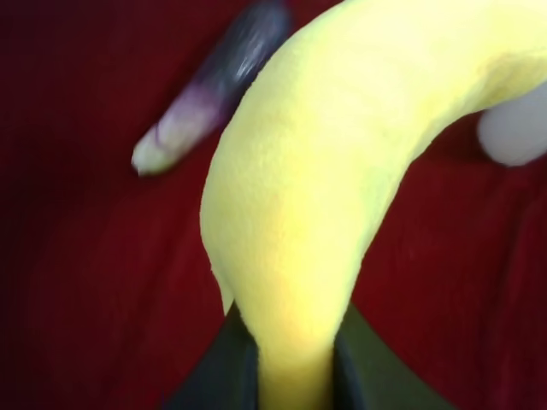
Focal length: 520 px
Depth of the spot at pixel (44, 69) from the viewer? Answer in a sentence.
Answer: Measured from the camera, the spot at pixel (44, 69) is 0.362 m away.
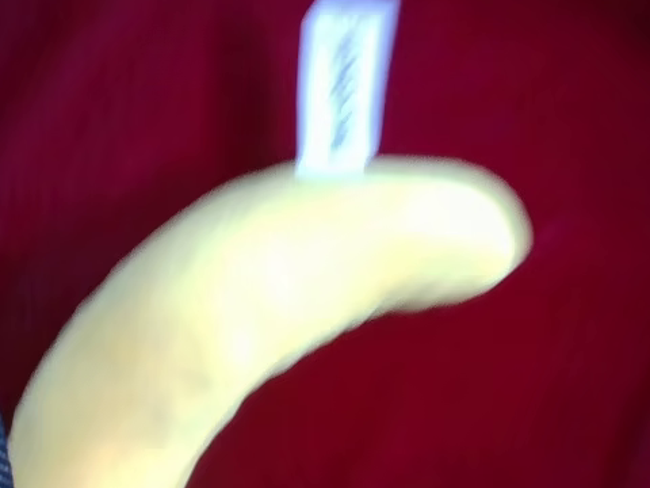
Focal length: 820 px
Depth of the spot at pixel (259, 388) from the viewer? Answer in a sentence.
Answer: Measured from the camera, the spot at pixel (259, 388) is 0.253 m away.
